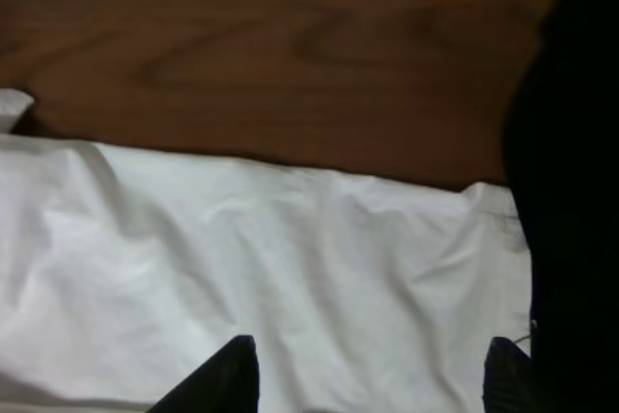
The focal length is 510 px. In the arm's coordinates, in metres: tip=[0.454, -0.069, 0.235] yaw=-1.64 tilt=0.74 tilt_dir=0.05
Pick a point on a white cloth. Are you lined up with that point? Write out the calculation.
White cloth: at (86, 258)
Spot straight below the gripper: (415, 356)
Offset right in the picture: about -0.241 m
Offset up in the picture: about 0.067 m
Picture right, in the arm's axes = (cos(yaw), sin(yaw)) = (cos(-1.64), sin(-1.64)) = (-0.069, -0.998)
Picture up, in the arm's axes = (-sin(yaw), cos(yaw)) = (0.998, -0.069)
Move = offset right * picture right + offset up * picture up = -0.241 * (-0.069, -0.998) + 0.067 * (0.998, -0.069) = (0.083, 0.236) m
New position = tip + move = (0.454, -0.069) + (0.083, 0.236) = (0.537, 0.167) m
Length of the move = sqrt(0.083^2 + 0.236^2) = 0.250 m
Lined up (within 0.02 m)? 0.250 >= 0.02, so no
